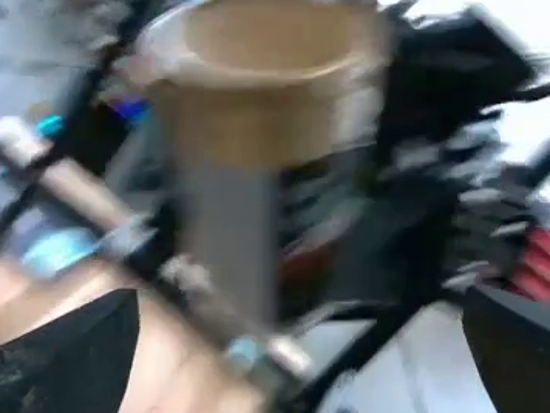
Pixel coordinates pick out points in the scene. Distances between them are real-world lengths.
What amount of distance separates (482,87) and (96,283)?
0.644 metres

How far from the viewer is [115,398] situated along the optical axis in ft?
0.303

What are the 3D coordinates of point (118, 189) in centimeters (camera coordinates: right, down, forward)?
(-77.9, -8.4, 246.5)

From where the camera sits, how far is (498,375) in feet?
0.322

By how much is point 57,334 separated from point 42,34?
4.792 meters

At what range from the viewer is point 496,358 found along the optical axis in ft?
0.324

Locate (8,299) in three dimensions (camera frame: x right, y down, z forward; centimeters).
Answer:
(-33.2, 11.6, 60.6)

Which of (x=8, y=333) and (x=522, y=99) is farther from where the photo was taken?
(x=8, y=333)

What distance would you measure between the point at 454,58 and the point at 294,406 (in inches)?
21.03

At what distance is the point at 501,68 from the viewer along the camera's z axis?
0.265 m

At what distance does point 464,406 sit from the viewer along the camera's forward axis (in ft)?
11.961

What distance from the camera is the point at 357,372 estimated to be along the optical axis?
806 mm

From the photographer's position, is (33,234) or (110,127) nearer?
(33,234)

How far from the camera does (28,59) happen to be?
369.2cm

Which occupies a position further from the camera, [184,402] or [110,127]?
[110,127]

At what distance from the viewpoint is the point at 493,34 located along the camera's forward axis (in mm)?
260

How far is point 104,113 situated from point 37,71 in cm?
162.8
